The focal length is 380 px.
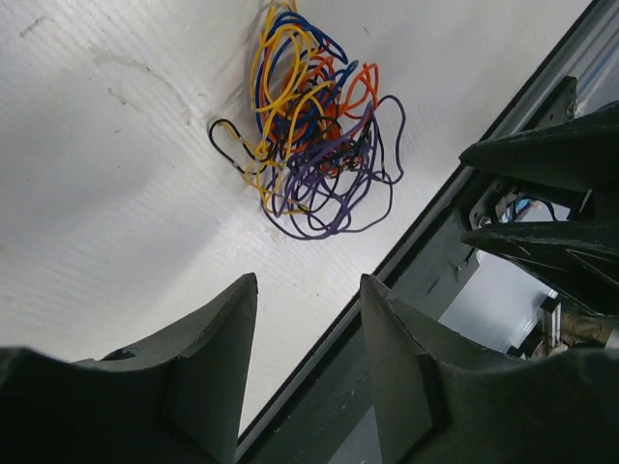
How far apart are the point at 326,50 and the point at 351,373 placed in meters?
0.294

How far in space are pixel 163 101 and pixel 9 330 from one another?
4.80 inches

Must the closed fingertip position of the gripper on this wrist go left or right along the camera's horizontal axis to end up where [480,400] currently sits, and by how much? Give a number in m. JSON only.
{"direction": "right", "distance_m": 0.023}

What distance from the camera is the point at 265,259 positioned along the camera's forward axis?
9.65 inches

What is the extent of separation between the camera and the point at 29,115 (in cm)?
14.0

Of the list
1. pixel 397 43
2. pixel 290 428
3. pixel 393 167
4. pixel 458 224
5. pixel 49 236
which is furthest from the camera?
pixel 458 224

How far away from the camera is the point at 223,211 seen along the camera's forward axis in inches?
8.28

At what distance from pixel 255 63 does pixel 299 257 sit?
129 millimetres

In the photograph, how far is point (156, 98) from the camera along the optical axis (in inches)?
6.47

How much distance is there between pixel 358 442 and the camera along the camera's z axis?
1.519 feet

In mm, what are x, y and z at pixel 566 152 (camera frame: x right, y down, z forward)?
(110, -37, 163)

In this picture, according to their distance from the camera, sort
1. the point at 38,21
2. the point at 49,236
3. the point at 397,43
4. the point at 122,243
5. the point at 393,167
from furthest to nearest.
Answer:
the point at 393,167
the point at 397,43
the point at 122,243
the point at 49,236
the point at 38,21

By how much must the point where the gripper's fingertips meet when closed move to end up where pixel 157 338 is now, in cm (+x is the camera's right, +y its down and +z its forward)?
(-3.3, 0.6, -6.5)

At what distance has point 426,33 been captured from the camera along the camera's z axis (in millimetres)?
250

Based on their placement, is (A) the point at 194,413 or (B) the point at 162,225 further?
(B) the point at 162,225

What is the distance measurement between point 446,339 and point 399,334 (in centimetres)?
1.0

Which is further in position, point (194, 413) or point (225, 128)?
point (225, 128)

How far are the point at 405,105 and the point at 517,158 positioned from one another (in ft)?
0.379

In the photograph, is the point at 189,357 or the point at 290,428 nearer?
the point at 189,357

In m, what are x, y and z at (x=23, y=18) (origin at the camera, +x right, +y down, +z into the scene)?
(-0.098, -0.075, 0.128)

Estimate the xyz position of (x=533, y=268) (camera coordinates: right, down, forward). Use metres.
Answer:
(0.102, 0.014, 0.173)

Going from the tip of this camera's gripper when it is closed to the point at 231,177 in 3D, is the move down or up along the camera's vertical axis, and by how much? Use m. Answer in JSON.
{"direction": "up", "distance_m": 0.050}

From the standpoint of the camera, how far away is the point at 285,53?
7.60 inches

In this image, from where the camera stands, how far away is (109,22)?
143mm

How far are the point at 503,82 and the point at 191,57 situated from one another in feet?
0.936

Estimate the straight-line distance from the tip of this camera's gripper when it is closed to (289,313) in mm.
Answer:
141

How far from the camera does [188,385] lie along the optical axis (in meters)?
0.068
